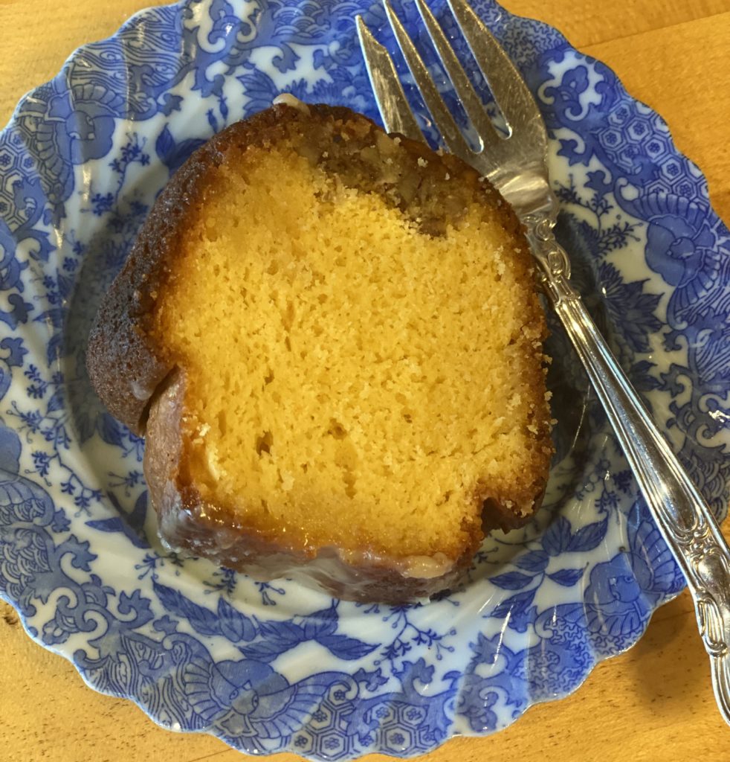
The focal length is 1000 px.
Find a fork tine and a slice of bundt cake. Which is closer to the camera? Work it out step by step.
Fork tine: pixel (387, 87), depth ≈ 19.6 cm
Slice of bundt cake: pixel (331, 355), depth ≈ 17.4 cm
Depths: 17.4 < 19.6
Closer: slice of bundt cake
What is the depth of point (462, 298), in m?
0.180
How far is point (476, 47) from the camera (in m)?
0.192
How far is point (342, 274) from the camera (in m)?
0.177
